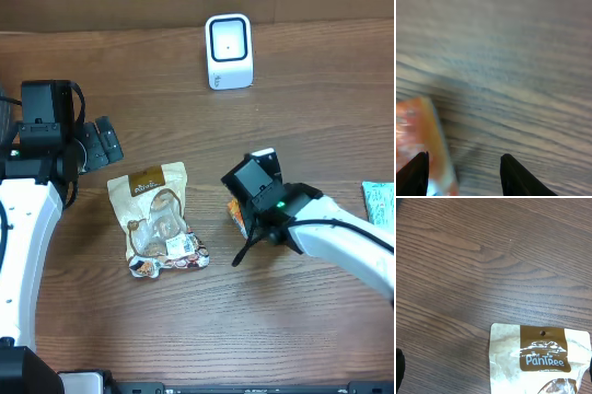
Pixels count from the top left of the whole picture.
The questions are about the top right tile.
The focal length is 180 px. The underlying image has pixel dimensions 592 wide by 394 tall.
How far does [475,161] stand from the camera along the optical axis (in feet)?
0.435

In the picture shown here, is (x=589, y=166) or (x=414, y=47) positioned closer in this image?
(x=414, y=47)

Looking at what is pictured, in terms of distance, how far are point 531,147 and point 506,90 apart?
0.161 feet

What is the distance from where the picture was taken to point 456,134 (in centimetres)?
12.9

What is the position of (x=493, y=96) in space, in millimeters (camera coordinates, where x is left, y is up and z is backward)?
(1, 1, -137)

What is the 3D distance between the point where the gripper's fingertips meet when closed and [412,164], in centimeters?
3.0

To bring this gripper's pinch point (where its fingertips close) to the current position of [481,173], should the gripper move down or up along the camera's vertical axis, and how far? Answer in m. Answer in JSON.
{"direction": "down", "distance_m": 0.023}

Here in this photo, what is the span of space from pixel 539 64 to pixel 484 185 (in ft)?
0.341

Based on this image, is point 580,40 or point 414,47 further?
point 580,40

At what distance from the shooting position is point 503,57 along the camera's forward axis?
0.140m

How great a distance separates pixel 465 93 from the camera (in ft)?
0.432

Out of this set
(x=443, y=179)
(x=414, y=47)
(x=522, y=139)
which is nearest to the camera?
(x=443, y=179)

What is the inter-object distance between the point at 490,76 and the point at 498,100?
1.9 cm

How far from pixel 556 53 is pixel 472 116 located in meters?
0.085

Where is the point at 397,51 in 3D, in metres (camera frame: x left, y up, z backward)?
(0.070, 0.034, -0.119)

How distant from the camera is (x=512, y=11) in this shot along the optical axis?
0.143 meters

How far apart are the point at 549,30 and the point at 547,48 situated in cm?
1.5

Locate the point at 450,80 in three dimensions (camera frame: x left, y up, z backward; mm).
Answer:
(32, 13, -129)

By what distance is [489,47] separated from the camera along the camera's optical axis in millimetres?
137

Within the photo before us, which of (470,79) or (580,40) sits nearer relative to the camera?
(470,79)

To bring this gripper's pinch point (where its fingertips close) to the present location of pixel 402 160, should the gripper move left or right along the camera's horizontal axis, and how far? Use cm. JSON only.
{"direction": "left", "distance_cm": 3.8}

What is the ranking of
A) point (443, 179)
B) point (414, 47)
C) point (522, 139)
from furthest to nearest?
point (522, 139) → point (414, 47) → point (443, 179)

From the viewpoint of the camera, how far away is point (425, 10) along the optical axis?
0.125m

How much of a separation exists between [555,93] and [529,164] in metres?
0.060

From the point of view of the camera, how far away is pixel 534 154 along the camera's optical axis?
0.145 metres

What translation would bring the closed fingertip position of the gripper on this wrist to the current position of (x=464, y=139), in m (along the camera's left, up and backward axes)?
(0.007, 0.003, -0.037)

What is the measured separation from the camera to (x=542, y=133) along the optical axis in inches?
5.79
